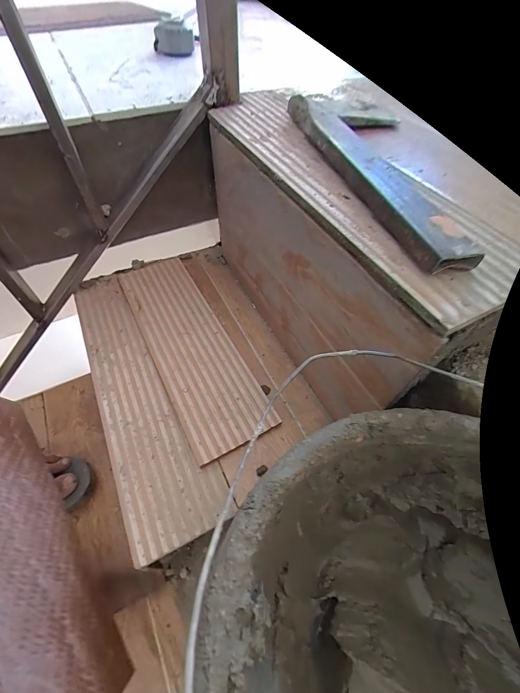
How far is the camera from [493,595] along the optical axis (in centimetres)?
22.5

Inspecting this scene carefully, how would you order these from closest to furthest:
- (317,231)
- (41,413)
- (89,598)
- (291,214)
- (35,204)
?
1. (317,231)
2. (291,214)
3. (89,598)
4. (35,204)
5. (41,413)

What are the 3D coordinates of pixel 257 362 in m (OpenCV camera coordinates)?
(-0.003, 0.022, 0.399)

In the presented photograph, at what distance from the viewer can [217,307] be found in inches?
17.90

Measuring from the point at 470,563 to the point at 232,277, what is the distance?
437 mm

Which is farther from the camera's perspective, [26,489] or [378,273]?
[26,489]

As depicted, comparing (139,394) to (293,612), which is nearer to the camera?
(293,612)

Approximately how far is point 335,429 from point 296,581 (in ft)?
0.409

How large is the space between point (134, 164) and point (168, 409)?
318mm

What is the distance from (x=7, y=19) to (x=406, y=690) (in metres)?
0.560

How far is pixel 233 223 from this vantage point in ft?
1.367

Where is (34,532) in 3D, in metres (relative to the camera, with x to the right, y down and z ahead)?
(-0.218, 0.180, 0.292)

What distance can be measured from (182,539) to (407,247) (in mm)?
307

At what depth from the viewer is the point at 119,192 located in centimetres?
40.6

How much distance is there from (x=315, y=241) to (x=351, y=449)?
167mm

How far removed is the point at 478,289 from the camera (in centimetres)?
18.5

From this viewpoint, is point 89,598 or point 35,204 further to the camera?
point 35,204

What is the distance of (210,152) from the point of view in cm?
39.4

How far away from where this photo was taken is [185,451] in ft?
1.068

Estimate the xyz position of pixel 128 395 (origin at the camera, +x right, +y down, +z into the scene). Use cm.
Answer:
(-15.7, 5.9, 36.2)

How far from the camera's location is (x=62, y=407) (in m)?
0.592

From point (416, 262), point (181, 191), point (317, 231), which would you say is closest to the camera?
point (416, 262)

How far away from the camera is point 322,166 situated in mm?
278
